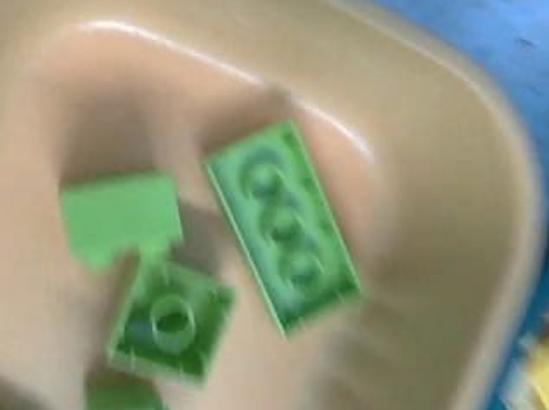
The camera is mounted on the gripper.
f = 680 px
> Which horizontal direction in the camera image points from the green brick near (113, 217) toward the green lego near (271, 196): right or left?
right
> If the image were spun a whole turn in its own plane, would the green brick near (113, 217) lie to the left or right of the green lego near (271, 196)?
left
